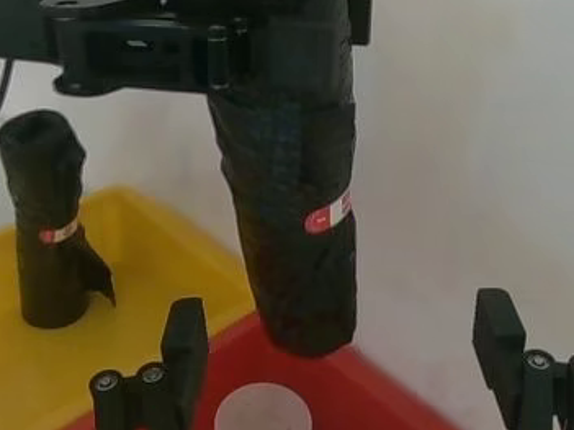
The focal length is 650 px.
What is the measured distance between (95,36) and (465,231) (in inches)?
8.18

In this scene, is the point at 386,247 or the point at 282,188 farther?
the point at 386,247

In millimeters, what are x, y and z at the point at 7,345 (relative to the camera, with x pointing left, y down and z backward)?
(197, 92, -468)

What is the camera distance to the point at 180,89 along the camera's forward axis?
17.5 centimetres

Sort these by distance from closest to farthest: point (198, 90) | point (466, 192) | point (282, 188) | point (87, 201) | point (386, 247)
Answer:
point (198, 90), point (282, 188), point (466, 192), point (386, 247), point (87, 201)

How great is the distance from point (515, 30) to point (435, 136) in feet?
0.220

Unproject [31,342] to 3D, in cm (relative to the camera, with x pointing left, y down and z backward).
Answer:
(18.3, 9.1, -47.5)

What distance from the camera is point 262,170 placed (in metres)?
0.202

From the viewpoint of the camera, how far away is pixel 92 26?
0.171 metres

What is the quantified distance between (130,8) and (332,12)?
57mm

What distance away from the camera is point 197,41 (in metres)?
0.167

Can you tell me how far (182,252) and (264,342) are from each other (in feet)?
0.332

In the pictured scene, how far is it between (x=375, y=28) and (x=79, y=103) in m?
0.354

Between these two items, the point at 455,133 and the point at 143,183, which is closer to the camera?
the point at 455,133

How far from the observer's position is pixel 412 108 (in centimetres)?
31.3

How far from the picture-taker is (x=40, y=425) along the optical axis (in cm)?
33.8

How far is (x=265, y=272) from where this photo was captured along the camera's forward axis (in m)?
0.235

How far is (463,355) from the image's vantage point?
34.4 cm

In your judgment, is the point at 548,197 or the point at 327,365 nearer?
the point at 548,197

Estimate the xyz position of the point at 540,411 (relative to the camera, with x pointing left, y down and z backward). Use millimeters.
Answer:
(-56, 43, -141)

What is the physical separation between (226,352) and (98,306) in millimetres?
154

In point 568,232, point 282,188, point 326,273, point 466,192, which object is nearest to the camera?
point 282,188

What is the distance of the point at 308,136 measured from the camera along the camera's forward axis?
0.193 meters
